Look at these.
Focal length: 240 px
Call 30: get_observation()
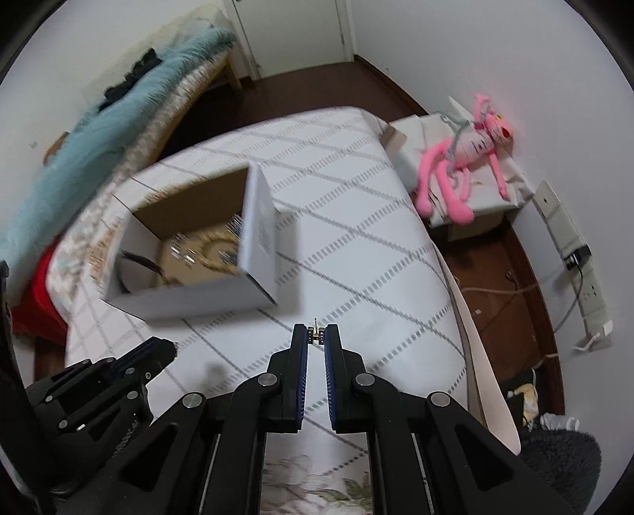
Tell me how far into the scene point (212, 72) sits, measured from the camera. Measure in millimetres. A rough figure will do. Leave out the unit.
1023
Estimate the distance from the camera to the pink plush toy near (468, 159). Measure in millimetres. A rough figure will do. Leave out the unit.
546
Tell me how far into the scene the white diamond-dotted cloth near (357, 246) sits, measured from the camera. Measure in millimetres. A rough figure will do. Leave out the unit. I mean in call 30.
234
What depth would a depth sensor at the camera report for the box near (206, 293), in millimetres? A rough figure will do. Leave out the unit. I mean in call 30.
182
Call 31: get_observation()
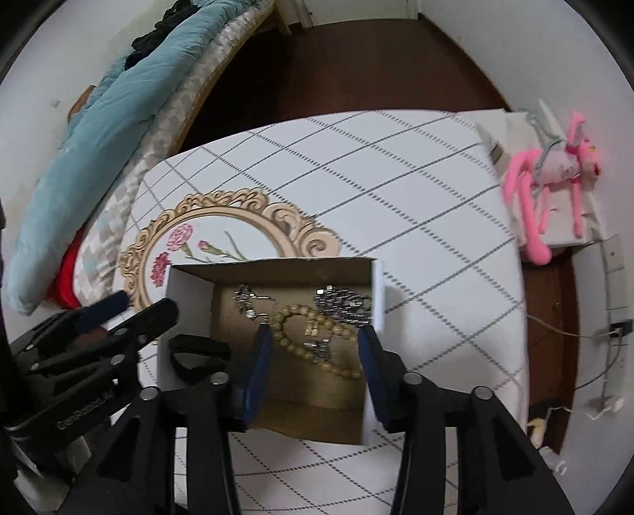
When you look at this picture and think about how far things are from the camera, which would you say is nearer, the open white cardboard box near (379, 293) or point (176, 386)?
open white cardboard box near (379, 293)
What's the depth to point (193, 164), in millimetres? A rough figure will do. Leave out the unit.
327
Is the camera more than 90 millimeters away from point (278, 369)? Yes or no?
yes
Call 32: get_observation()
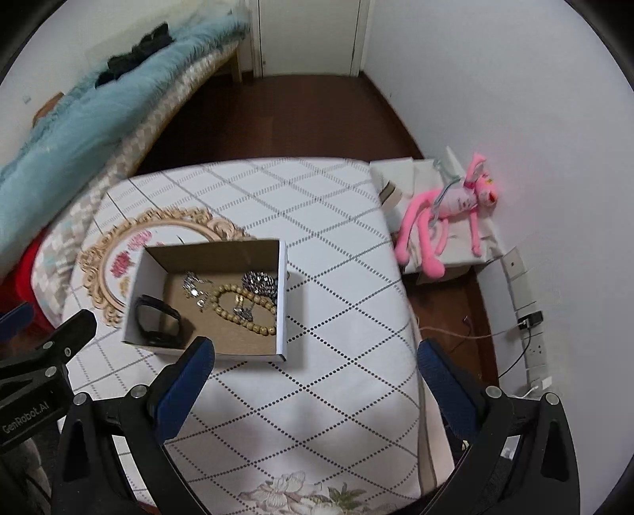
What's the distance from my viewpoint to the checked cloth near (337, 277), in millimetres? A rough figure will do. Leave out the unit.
315
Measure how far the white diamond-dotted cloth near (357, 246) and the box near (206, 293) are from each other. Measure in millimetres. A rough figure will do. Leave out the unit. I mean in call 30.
144
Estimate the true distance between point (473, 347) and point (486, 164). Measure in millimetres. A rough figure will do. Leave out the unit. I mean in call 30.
625
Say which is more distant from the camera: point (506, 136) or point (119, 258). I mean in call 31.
point (506, 136)
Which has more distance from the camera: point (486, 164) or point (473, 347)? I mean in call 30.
point (486, 164)
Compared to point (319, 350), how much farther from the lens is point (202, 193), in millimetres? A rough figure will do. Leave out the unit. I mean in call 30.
38
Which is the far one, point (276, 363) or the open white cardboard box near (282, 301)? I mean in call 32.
point (276, 363)
